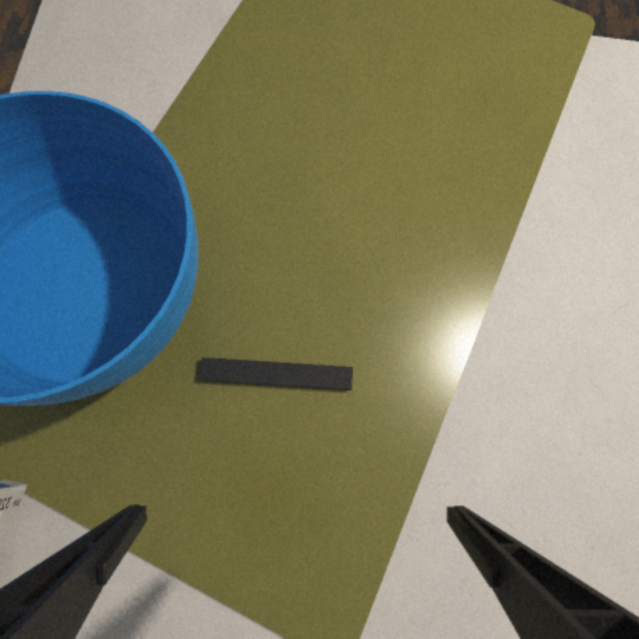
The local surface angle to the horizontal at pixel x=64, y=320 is 0 degrees.
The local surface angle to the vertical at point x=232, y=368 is 90 degrees.
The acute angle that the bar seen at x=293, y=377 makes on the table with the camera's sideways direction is 2 degrees.
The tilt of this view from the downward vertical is 16 degrees.
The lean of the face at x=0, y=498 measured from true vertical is 0 degrees.
